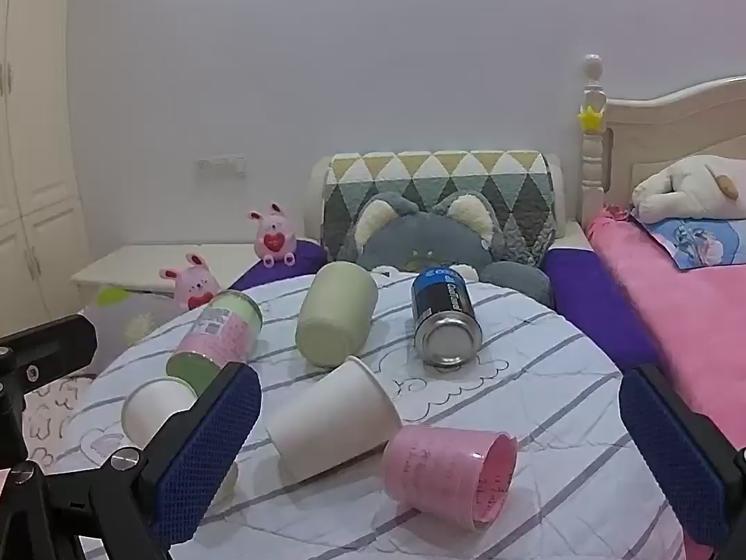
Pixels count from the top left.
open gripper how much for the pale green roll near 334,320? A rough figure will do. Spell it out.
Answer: Seven centimetres
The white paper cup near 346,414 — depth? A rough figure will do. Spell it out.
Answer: Twenty-seven centimetres
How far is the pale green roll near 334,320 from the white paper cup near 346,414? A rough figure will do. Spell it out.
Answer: Thirteen centimetres
